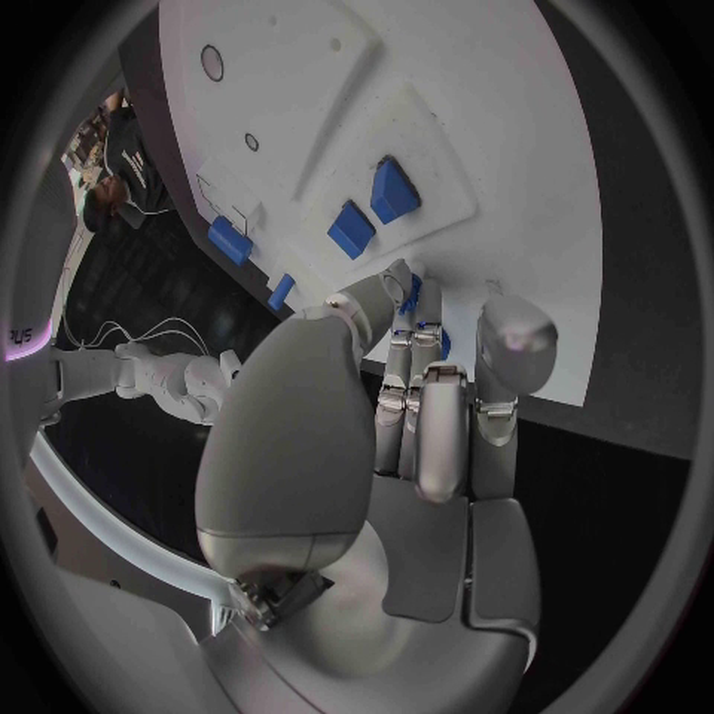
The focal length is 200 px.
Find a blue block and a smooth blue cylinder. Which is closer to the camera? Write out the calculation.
Blue block: at (393, 192), depth ≈ 7.3 cm
Smooth blue cylinder: at (222, 231), depth ≈ 21.1 cm
Depths: 7.3 < 21.1
Answer: blue block
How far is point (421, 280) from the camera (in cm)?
12.0
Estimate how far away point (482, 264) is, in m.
0.097
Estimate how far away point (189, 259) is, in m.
0.782
